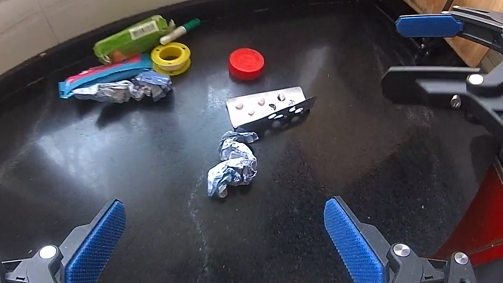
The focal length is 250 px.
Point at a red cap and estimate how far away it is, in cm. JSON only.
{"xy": [247, 64], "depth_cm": 33.1}
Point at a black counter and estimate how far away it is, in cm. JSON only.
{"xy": [141, 231], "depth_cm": 23.2}
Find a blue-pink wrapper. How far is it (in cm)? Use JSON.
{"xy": [101, 75], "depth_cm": 30.4}
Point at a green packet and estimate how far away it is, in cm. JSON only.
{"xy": [131, 37], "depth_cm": 32.0}
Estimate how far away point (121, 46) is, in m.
0.320
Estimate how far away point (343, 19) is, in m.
0.441
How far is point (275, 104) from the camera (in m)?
0.315
